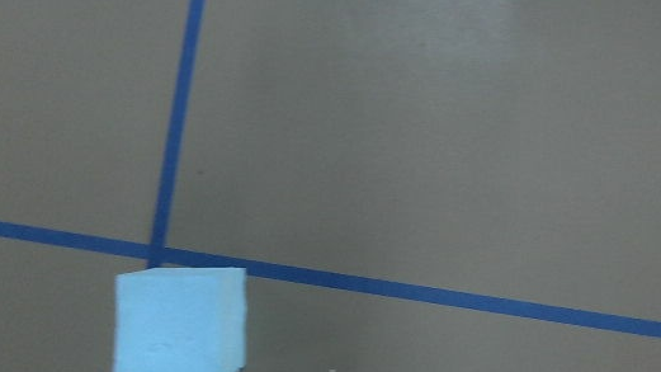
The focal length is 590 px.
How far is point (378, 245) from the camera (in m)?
0.400
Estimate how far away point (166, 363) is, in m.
0.346
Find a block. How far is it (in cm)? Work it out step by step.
Position in the image: (179, 315)
Endpoints: (117, 328), (244, 328)
Size in the image = 244 - 117 = 127 px
True size ~ 7.7 cm
Depth = focal length * true size / size in the image = 590 * 7.7 / 127 = 35.8 cm
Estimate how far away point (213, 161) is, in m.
0.406
